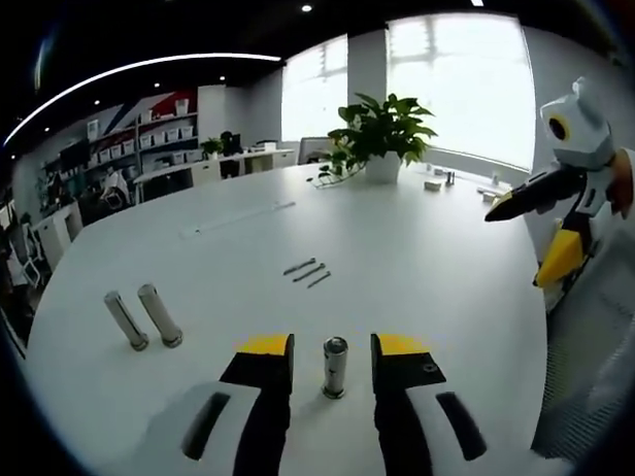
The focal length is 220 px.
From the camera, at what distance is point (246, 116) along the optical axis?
193.50 inches

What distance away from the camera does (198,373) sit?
14.3 cm

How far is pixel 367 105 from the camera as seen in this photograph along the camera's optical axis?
2.281 ft

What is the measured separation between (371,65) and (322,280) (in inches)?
119.79

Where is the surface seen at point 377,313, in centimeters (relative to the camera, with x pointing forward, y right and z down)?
(21.3, 6.3, 8.0)

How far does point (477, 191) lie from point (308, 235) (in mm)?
892

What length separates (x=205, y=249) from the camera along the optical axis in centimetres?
34.4

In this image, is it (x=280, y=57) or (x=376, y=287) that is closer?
(x=376, y=287)

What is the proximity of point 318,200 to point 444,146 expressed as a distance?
2123 millimetres

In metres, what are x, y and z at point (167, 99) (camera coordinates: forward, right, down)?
(3.384, -3.535, -3.196)

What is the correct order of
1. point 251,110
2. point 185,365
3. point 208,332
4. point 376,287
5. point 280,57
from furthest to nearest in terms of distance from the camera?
point 251,110 > point 280,57 > point 376,287 > point 208,332 > point 185,365

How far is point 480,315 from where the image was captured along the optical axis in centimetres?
18.7

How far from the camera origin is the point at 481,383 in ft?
0.376

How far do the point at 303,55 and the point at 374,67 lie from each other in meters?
1.857

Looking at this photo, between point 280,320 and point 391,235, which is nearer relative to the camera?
point 280,320

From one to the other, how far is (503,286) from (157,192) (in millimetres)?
4284

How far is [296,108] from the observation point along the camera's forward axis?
3597 mm

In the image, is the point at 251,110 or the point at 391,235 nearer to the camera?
the point at 391,235

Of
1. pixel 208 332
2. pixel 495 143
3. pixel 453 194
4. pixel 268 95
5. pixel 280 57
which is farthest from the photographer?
pixel 268 95

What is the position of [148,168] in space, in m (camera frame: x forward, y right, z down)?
(3.492, -3.663, -1.494)

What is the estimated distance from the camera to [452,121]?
5.767 ft

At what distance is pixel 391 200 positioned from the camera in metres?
0.587

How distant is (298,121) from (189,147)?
2642 millimetres
